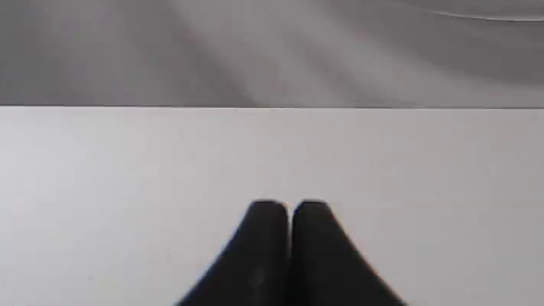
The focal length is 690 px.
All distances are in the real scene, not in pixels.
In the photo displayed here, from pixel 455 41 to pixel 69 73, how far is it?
696mm

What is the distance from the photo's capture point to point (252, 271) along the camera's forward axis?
0.091m

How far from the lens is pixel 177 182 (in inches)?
23.16

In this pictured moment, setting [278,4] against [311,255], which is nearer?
[311,255]

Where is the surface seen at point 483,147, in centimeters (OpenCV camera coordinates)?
(19.1, -0.5, 62.6)

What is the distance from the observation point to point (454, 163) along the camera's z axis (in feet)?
1.980

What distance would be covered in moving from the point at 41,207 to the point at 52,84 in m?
0.781

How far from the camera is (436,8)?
45.16 inches

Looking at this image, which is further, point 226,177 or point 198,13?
point 198,13

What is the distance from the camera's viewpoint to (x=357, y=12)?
1.161 m

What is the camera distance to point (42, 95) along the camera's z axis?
4.280 feet

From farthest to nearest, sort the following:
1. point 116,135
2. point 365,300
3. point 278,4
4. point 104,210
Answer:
point 278,4 → point 116,135 → point 104,210 → point 365,300

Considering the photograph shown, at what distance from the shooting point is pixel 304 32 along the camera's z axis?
46.74 inches

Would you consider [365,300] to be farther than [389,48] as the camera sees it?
No

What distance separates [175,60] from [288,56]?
20.3cm

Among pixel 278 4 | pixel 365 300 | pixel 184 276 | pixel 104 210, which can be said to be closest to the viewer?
pixel 365 300

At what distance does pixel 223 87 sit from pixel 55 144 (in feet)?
2.007

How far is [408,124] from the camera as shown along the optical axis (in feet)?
2.202

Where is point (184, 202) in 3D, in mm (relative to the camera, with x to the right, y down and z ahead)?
(-69, 39, 561)

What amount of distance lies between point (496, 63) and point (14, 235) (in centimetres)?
90.0

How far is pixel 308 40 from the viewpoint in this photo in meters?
1.192

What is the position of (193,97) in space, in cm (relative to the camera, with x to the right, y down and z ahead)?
(-14.4, -10.1, 126.8)

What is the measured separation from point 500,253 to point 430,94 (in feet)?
2.496
